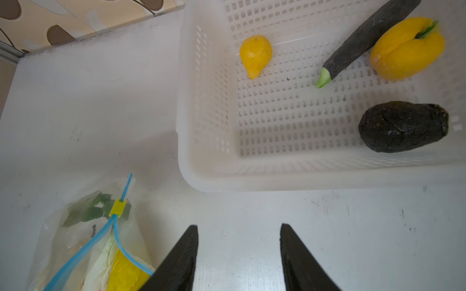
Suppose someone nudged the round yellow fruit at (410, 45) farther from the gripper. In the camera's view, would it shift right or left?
Right.
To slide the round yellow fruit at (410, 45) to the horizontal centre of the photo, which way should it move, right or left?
Left.
